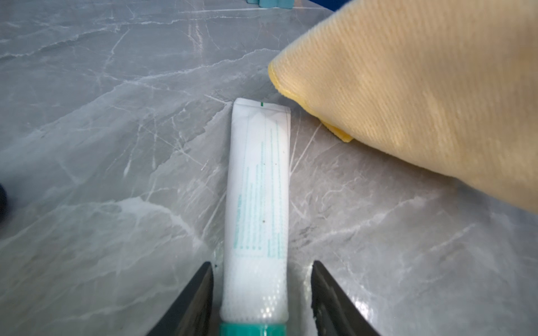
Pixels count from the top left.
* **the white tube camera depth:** 8.1 cm
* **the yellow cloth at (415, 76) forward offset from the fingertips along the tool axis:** 4.5 cm
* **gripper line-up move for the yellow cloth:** 7.9 cm to the right, then 8.2 cm up
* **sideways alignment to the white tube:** 0.4 cm to the left
